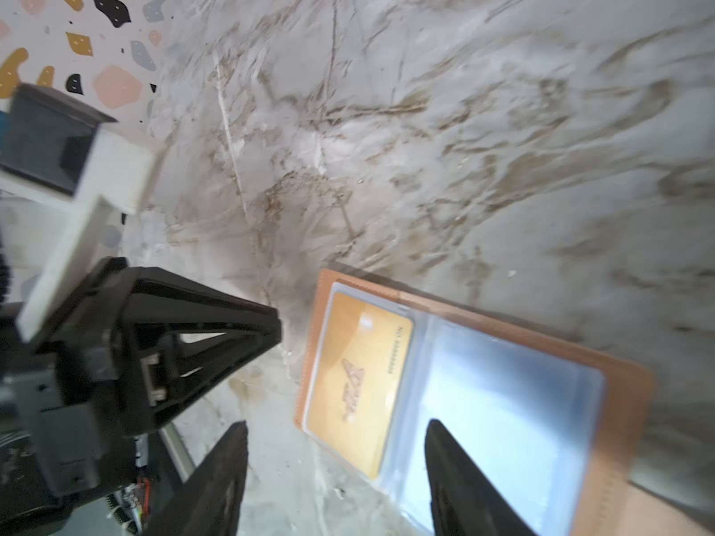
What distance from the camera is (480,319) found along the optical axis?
0.151 meters

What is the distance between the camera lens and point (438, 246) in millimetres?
165

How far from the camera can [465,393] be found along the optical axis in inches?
5.80

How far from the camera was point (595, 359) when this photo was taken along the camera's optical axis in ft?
0.409

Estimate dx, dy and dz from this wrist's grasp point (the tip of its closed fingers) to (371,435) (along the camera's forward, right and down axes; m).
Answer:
(0.075, 0.013, 0.038)

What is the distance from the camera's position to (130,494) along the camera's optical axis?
0.324m

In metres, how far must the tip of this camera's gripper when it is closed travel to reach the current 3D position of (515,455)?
0.087

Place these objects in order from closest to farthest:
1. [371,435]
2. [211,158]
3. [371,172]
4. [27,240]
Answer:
[27,240] < [371,435] < [371,172] < [211,158]

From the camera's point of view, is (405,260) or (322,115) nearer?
(405,260)

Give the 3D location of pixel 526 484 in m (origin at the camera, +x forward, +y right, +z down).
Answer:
(0.132, 0.070, 0.085)

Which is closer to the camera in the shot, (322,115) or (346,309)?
(346,309)

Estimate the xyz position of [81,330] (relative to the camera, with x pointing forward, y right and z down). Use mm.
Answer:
(108, -106, 22)

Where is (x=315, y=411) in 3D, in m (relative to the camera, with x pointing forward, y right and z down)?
(0.195, -0.028, 0.087)

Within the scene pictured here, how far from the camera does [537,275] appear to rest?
0.139m

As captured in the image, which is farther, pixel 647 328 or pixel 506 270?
pixel 506 270

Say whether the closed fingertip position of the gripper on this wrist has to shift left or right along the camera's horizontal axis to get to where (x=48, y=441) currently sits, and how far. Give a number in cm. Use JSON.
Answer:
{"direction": "left", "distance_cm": 10.9}

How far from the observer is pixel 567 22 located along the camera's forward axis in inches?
5.55

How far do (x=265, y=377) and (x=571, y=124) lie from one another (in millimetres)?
236

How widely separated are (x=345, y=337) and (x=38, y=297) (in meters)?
0.143

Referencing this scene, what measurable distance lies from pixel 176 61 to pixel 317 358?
423mm

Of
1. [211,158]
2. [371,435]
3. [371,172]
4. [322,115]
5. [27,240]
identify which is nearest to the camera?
[27,240]

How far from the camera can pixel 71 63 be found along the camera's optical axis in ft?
1.268

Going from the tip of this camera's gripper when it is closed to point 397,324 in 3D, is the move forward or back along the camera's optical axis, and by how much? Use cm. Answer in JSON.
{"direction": "forward", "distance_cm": 7.3}

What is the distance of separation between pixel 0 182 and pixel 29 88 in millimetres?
32

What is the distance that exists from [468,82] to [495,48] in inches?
0.69

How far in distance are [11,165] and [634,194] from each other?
0.230 meters

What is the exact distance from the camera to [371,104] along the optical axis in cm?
19.7
